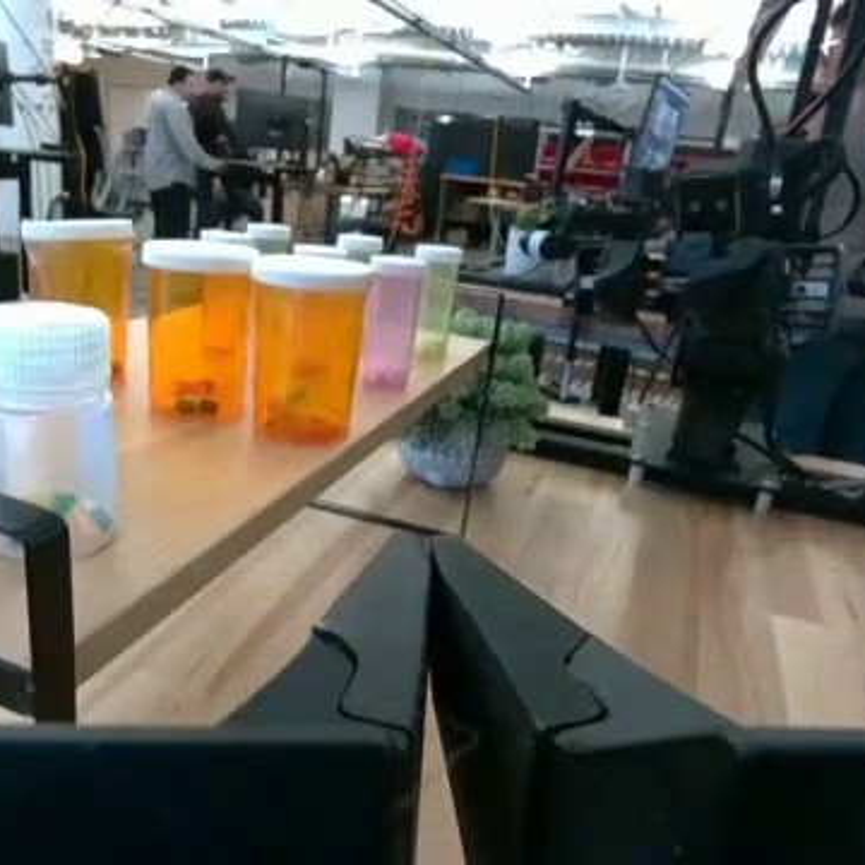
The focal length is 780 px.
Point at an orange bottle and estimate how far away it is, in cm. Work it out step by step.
Pixel: (200, 272)
Endpoints: (185, 417), (201, 242)
Size in pixels = sqrt((201 - 185)^2 + (417 - 242)^2) = 176 px
True size: about 6.9 cm
Distance from the camera = focal length * true size / size in pixels = 780 * 6.9 / 176 = 30.6 cm
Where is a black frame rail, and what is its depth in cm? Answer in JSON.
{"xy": [34, 693], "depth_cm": 16.0}
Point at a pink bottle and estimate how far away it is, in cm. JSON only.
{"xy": [397, 272], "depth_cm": 36.7}
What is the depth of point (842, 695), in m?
0.430
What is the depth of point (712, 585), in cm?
53.7
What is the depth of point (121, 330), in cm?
34.3
